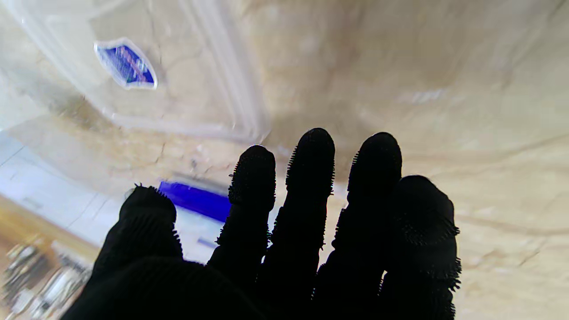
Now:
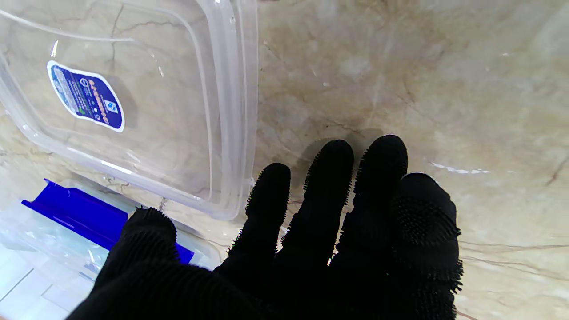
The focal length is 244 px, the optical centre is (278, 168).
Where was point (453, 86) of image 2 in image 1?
[382, 34]
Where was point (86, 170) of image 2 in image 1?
[180, 167]
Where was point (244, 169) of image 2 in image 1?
[271, 140]
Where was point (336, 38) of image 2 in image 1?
[286, 29]
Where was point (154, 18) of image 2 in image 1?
[179, 55]
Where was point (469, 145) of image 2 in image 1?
[419, 75]
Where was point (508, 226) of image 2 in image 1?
[492, 134]
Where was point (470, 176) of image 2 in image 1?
[435, 100]
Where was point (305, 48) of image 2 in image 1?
[270, 43]
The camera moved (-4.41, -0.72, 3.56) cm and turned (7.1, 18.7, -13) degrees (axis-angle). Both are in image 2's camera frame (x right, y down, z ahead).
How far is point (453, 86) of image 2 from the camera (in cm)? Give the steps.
Match in image 1: (382, 34)
Lens distortion: small
Without the rotation = (382, 34) rotated by (-7.1, -18.7, 13) degrees = (314, 95)
Parallax in x = 314 − 453 = -139 px
Pixels from centre = 314 − 278 = 36 px
Depth = (focal length × move right − pixels from centre × move ahead) ÷ parallax = (244 × (-4.41) − 36 × 3.56) ÷ (-139) = (-1076.04 − 128.16) ÷ (-139) = -1204.2 ÷ (-139) = 8.7 cm
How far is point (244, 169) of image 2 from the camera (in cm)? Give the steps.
Match in image 1: (271, 140)
Lens distortion: small
Without the rotation = (271, 140) rotated by (-7.1, -18.7, 13) degrees = (192, 159)
Parallax in x = 192 − 244 = -52 px
Pixels from centre = 192 − 278 = -86 px
Depth = (focal length × move right − pixels from centre × move ahead) ÷ parallax = (244 × (-4.41) − (-86) × 3.56) ÷ (-52) = (-1076.04 − (-306.16)) ÷ (-52) = -769.88 ÷ (-52) = 14.8 cm
